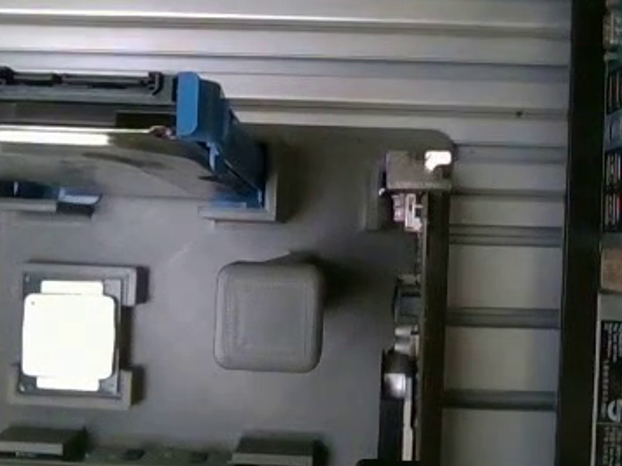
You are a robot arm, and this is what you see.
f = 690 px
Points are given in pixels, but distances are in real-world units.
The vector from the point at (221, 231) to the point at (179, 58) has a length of 3 inches.
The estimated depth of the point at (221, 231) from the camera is 13 inches.
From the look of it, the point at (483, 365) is 13 inches from the camera.
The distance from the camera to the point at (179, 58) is 13 inches.
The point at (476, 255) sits 13 inches from the camera.
